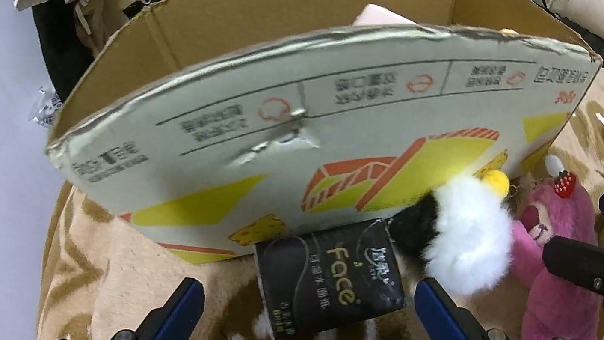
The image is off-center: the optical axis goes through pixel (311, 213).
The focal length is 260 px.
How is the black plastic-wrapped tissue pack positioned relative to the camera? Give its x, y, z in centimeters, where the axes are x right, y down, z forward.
(0.9, 3.1, 11.2)
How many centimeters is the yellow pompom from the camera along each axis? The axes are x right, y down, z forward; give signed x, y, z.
(9.3, -1.2, 10.7)
